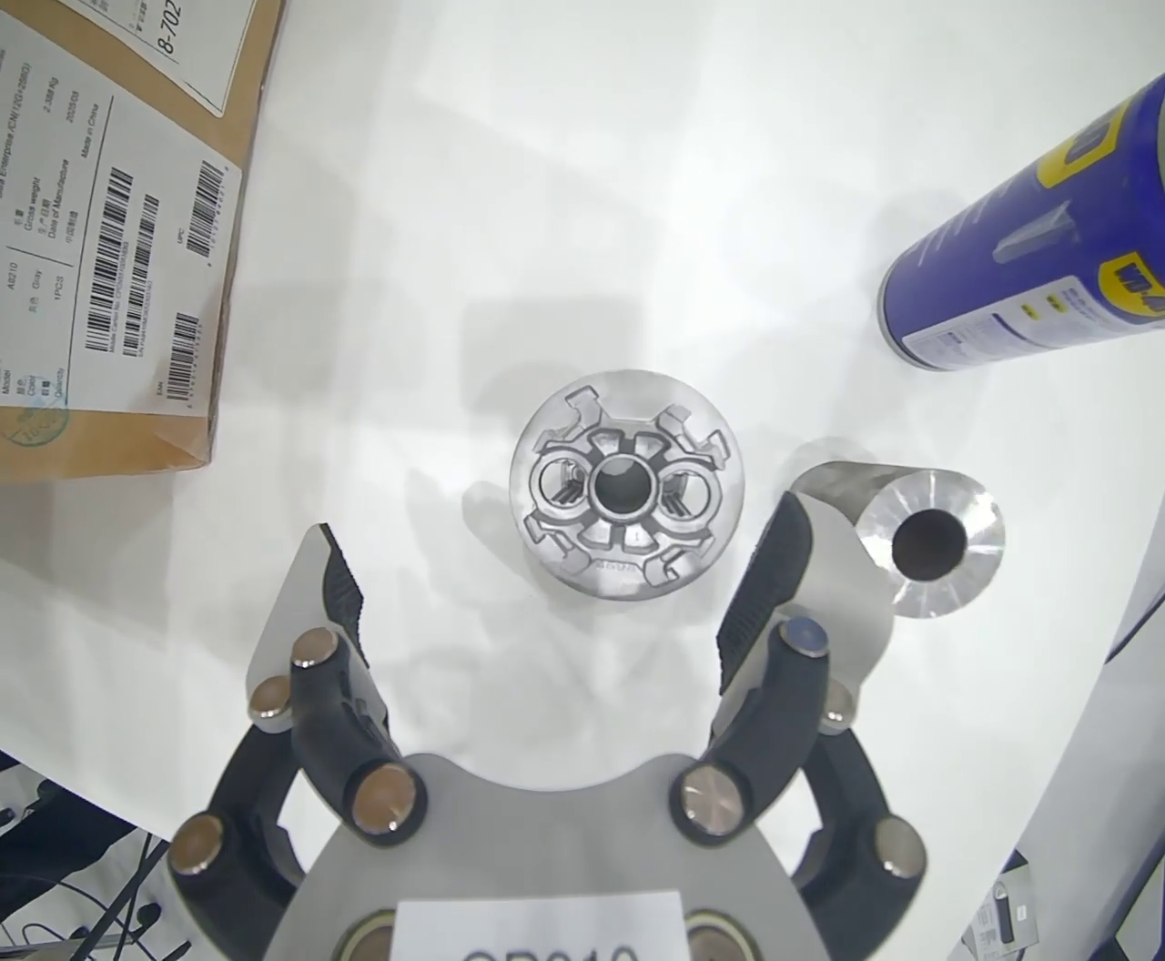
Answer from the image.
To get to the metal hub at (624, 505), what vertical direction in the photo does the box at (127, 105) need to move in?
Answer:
Down
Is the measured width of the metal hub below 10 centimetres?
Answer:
Yes
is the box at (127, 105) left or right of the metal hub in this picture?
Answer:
Left
